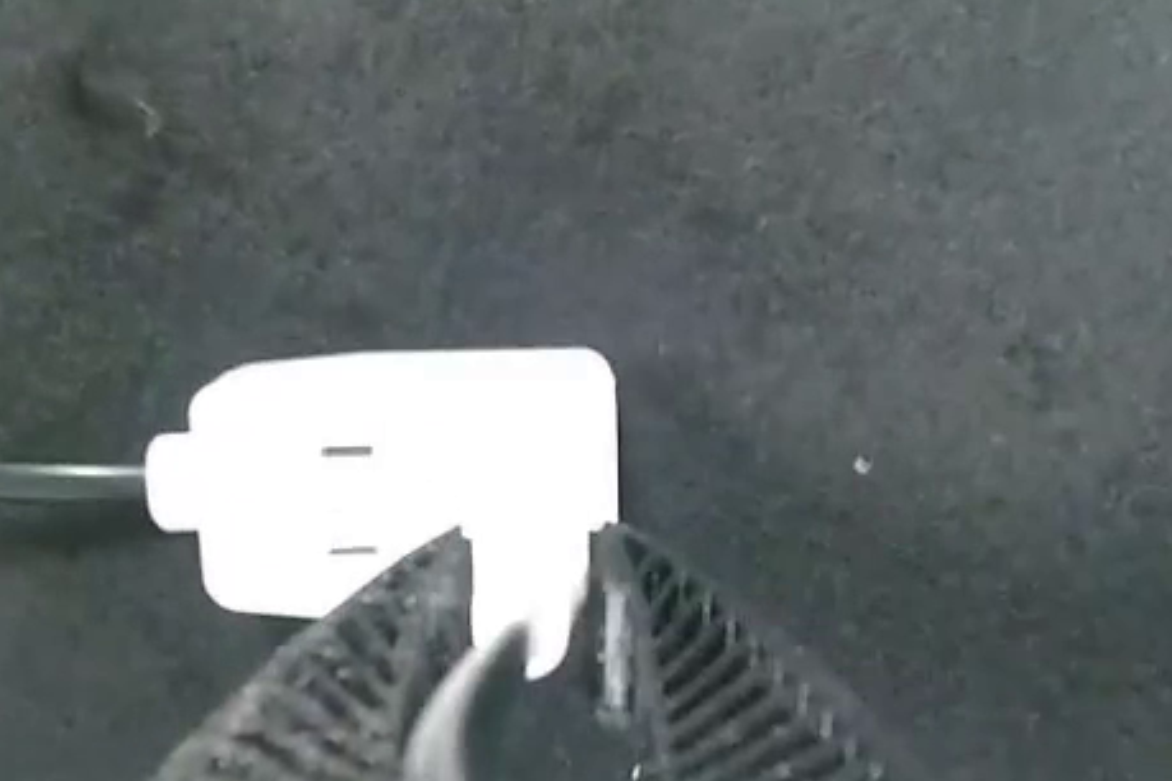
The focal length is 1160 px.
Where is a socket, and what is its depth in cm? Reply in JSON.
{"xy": [402, 468], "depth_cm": 13.1}
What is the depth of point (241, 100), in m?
0.15
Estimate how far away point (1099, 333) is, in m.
0.15
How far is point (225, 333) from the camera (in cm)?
15.0
